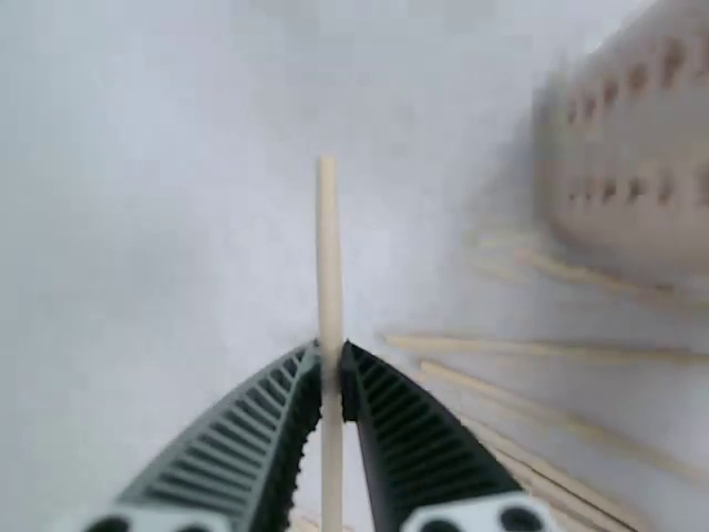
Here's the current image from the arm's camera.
How far away from the viewer does the spot at x=458, y=354 sit, in cm? Number only. 21.6
Verify: the spot at x=147, y=366 has smaller depth from the camera than the spot at x=459, y=83. No
Report the depth value at the spot at x=442, y=351. Use cm. Number only. 21.6
Say how far the spot at x=206, y=439 is from the spot at x=458, y=354. Use cm. Number only. 13.9
Which is closer: the spot at x=419, y=82, the spot at x=206, y=439? spot at x=206, y=439
